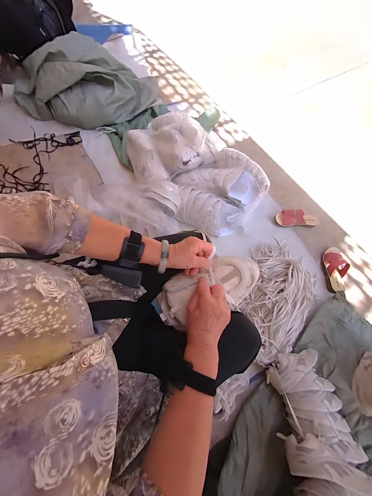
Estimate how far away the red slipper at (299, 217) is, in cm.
94.5
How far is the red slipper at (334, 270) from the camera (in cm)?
87.7
